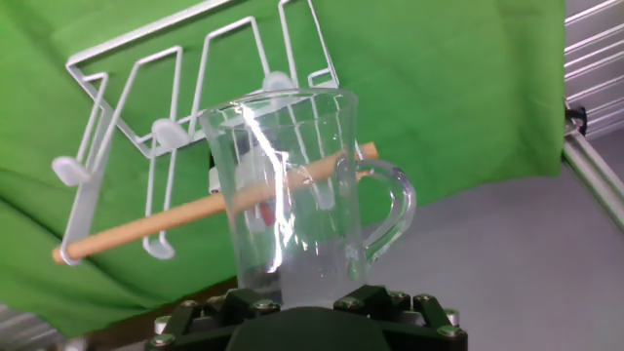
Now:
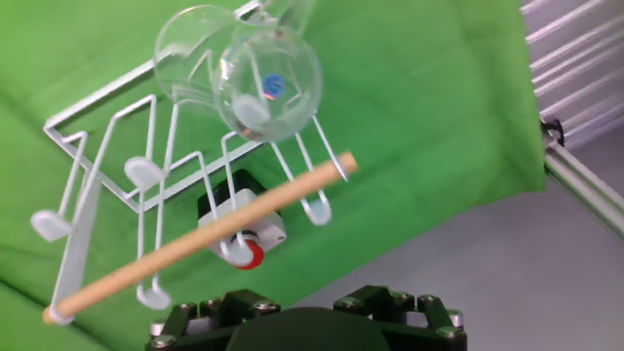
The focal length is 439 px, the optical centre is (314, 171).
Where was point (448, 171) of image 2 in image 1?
[467, 143]
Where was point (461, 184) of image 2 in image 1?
[474, 158]
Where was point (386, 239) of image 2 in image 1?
[380, 190]
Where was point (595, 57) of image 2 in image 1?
out of view
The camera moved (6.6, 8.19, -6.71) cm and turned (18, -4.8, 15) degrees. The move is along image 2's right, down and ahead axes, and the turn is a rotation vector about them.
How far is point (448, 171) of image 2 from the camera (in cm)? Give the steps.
Match in image 1: (467, 143)
Lens distortion: small
With the camera's turn undone = (467, 143) rotated by (-18, 4.8, -15) degrees = (517, 237)
Shift in x = 517 - 448 = 69 px
Pixels from centre = 517 - 314 = 203 px
Depth = (focal length * move right - pixels from centre * move ahead) / shift = (439 * 6.6 - 203 * (-6.71)) / 69 = (2897.4 - (-1362.13)) / 69 = 4259.53 / 69 = 61.7 cm
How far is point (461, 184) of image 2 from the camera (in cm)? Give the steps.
Match in image 1: (474, 158)
Lens distortion: small
With the camera's turn undone = (474, 158) rotated by (-18, 4.8, -15) degrees = (531, 250)
Shift in x = 531 - 461 = 70 px
Pixels from centre = 531 - 314 = 217 px
Depth = (focal length * move right - pixels from centre * move ahead) / shift = (439 * 6.6 - 217 * (-6.71)) / 70 = (2897.4 - (-1456.07)) / 70 = 4353.47 / 70 = 62.2 cm
